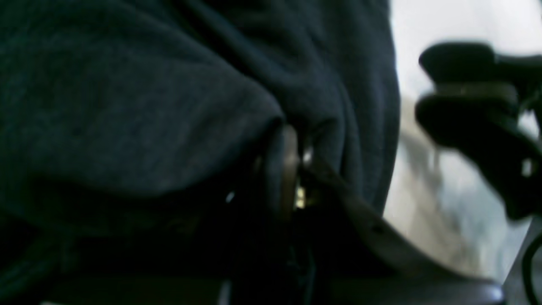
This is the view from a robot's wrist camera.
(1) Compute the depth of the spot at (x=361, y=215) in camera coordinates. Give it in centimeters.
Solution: 7.0 cm
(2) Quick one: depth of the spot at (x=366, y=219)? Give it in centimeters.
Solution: 6.9 cm
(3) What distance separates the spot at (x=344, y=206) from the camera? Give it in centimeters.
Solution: 7.4 cm
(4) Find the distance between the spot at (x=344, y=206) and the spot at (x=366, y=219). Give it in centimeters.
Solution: 0.7 cm
